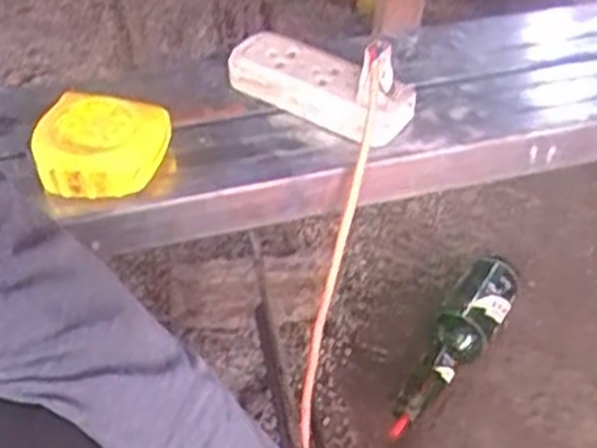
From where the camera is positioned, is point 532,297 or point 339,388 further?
point 532,297

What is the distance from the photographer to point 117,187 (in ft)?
1.900

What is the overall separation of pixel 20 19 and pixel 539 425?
3.763 feet

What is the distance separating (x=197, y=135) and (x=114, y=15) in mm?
965

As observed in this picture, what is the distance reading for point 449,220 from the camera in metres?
1.162

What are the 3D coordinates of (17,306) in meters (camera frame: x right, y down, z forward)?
(-0.102, 0.030, 0.314)

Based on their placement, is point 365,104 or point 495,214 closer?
point 365,104

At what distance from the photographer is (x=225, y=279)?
3.256 feet

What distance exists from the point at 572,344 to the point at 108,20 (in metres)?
0.959

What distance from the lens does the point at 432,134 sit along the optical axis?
0.625 metres

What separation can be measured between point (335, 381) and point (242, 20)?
792mm

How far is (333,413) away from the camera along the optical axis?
914 millimetres

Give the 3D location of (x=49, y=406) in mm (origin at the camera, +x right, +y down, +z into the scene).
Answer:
(-95, 70, 329)

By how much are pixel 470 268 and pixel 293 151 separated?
468mm

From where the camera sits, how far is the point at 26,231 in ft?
1.093

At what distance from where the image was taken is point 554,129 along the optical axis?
644 mm

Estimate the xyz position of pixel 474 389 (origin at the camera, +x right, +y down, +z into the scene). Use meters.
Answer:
(0.195, 0.183, 0.953)

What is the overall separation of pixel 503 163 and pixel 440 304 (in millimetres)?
393

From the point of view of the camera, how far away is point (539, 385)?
96.4 centimetres

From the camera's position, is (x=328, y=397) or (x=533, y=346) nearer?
(x=328, y=397)

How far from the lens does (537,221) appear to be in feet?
3.881

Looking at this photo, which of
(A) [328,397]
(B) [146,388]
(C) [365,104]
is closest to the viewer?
(B) [146,388]

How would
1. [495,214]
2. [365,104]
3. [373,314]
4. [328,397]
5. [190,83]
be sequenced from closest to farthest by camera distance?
[365,104]
[190,83]
[328,397]
[373,314]
[495,214]
